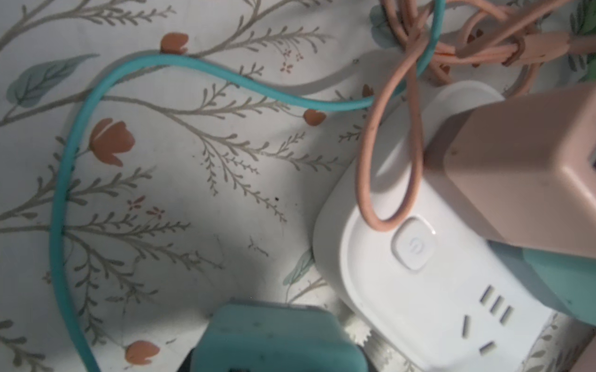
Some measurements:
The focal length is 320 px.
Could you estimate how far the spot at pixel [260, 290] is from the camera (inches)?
Around 5.1in.
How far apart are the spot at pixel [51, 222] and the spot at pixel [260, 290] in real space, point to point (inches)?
About 3.2in apart.
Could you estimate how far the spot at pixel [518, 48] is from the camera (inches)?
About 5.8in from the camera.
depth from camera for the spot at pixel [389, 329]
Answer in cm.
I'd say 11.5cm.
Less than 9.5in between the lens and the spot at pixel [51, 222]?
Yes
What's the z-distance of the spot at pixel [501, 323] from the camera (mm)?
I'd say 131mm.
